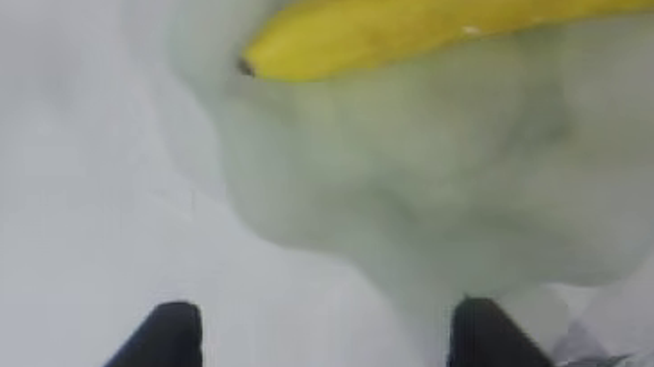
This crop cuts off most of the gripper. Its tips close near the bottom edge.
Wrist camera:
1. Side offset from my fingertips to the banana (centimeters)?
The arm's lateral step to align the jaws with the banana is 7.1 cm right.
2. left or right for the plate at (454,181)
In the photo, the plate is found to the right of the gripper.
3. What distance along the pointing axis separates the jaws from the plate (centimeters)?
Moving straight along its axis, the tool tip reaches the level of the plate after 24.4 cm.
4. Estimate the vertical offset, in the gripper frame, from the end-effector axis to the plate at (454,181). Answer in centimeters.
The up/down move of the end effector in its own frame that lines it up with the plate at (454,181) is 8.3 cm down.
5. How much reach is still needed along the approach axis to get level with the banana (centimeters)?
The fingertips would draw level with the banana after a forward move of 26.0 cm.
